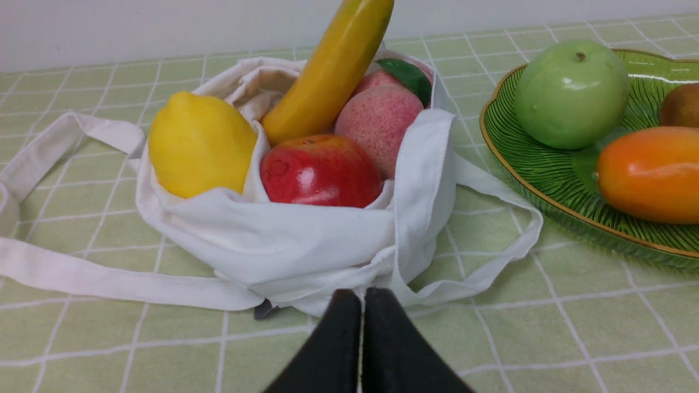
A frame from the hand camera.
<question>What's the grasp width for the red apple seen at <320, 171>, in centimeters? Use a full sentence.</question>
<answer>The real-world width of the red apple seen at <320, 171> is close to 6.6 cm.</answer>
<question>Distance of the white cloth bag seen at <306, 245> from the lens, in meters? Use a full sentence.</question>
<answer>The depth of the white cloth bag seen at <306, 245> is 0.238 m.</answer>
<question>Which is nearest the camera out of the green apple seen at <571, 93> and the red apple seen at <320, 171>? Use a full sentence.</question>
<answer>From the camera's viewpoint, the closer of the green apple seen at <571, 93> and the red apple seen at <320, 171> is the red apple.</answer>
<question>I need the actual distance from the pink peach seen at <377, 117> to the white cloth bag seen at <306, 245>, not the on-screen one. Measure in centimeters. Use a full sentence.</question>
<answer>The segment joining the pink peach seen at <377, 117> and the white cloth bag seen at <306, 245> has a length of 9.8 cm.</answer>
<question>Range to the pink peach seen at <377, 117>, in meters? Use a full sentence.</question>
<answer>In camera coordinates, the pink peach seen at <377, 117> has a depth of 0.293 m.</answer>
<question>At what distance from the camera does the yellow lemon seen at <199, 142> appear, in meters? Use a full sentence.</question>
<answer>From the viewpoint of this photo, the yellow lemon seen at <199, 142> is 0.271 m away.</answer>
